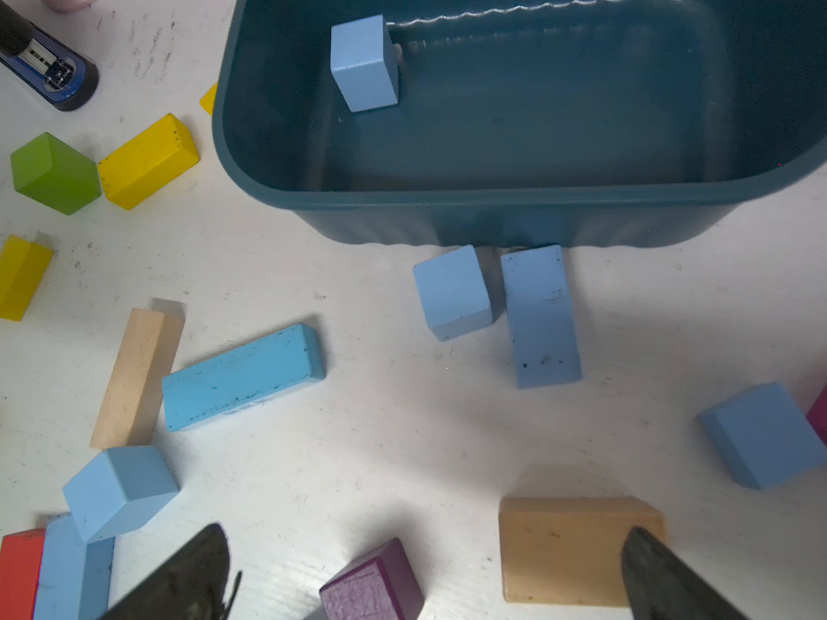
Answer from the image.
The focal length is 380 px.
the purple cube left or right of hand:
Left
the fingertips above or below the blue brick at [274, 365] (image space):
Below
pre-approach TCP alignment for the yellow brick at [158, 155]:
Left: 17.3 cm, then up: 7.6 cm
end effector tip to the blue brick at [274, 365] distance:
13.2 cm
